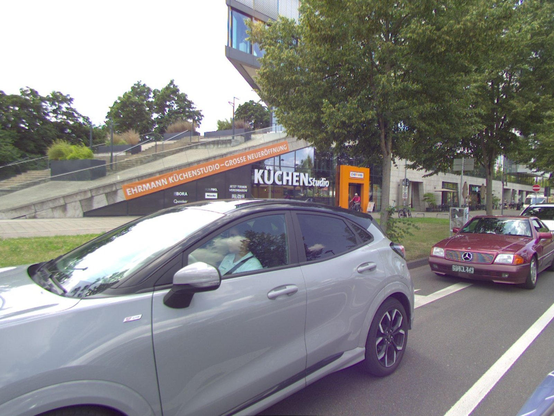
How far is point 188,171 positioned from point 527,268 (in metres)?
18.0

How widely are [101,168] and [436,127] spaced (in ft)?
59.3

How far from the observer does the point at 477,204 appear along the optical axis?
160 feet

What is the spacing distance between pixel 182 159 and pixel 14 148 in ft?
82.0

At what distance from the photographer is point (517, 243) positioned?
6343mm

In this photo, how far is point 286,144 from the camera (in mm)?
25381

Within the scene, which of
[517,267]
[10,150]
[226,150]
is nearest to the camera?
[517,267]

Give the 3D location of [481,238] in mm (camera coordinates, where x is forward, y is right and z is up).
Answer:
(6867, 4138, -585)

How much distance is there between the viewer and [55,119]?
42.3m

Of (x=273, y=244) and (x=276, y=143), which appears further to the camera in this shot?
(x=276, y=143)

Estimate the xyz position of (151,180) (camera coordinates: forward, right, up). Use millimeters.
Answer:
(19465, -7070, 1479)

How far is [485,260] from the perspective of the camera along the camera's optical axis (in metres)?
6.17

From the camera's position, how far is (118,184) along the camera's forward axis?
18447 mm

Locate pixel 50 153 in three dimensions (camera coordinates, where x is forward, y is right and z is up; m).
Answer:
(21.28, -13.84, 3.20)

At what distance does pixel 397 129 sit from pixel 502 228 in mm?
4289

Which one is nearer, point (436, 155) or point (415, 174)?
point (436, 155)

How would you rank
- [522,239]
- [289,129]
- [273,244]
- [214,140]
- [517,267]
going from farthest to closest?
[214,140] > [289,129] > [522,239] > [517,267] > [273,244]

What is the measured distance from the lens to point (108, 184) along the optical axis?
18131 mm

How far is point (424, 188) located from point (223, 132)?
25.8 meters

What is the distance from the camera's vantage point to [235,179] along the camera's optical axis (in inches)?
900

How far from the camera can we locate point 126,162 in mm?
23062

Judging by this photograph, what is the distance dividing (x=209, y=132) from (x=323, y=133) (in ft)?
65.0

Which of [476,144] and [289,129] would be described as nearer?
[289,129]
